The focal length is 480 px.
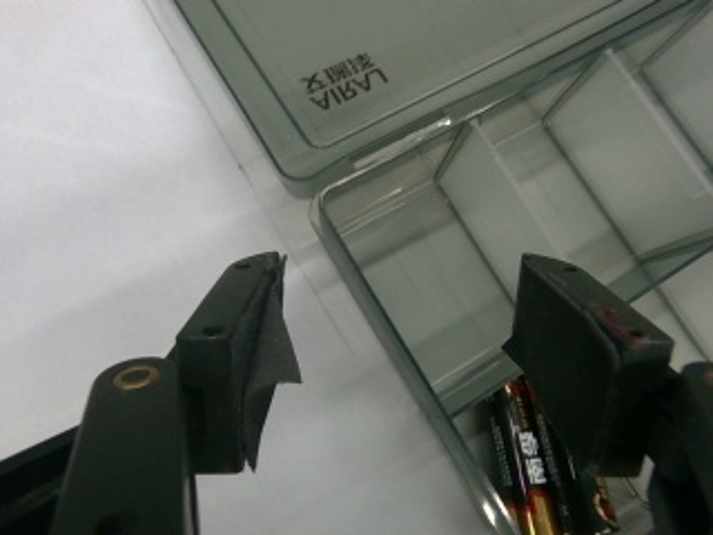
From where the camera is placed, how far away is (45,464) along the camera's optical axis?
0.062m

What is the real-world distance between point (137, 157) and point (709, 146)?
20.6 centimetres

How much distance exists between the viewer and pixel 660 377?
2.69 inches

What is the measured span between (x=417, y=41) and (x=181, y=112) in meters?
0.092

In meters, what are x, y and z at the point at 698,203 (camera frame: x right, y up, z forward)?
(0.098, 0.018, 0.138)

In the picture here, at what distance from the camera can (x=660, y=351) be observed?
6.7 centimetres

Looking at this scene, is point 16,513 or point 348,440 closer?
point 16,513

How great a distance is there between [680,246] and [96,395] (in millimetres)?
163

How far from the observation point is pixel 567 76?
14.4 cm

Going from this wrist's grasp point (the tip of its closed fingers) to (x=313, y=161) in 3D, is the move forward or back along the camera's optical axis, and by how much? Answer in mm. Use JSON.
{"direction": "forward", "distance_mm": 28}

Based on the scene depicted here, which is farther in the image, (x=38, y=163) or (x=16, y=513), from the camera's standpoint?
(x=38, y=163)

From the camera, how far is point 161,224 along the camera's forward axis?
16.0 cm

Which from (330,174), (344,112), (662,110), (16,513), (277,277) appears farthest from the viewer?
(662,110)

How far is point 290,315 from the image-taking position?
0.158m

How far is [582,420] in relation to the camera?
0.076m

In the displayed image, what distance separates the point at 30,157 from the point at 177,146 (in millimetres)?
49

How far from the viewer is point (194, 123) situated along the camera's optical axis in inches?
6.65

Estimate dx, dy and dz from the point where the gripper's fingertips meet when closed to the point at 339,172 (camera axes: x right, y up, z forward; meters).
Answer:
(-0.014, 0.032, 0.018)

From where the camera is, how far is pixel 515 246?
0.477 ft

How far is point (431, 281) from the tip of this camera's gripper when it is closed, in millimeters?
54

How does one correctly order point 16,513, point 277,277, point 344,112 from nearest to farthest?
point 16,513 < point 277,277 < point 344,112

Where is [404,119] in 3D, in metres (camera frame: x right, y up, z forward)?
(0.015, 0.046, 0.149)

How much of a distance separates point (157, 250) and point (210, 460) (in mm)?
101

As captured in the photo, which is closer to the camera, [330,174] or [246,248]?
[330,174]

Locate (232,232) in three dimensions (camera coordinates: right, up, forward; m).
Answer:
(-0.042, 0.012, 0.162)

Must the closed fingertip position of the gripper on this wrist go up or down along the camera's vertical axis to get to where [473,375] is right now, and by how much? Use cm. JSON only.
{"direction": "down", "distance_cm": 2.9}

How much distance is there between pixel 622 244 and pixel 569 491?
0.089 meters
